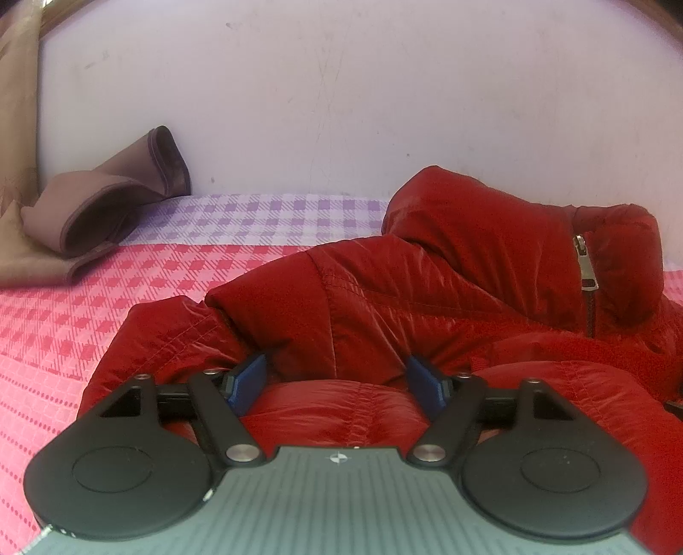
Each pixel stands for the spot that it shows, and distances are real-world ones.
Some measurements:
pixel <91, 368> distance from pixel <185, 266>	11.5cm
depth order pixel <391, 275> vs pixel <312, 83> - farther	Pixel <312, 83>
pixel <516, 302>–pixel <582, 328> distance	4.7cm
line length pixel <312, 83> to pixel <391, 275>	20.7cm
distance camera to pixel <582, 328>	13.8cm
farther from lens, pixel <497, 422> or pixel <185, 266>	Pixel <185, 266>
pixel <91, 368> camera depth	14.7cm
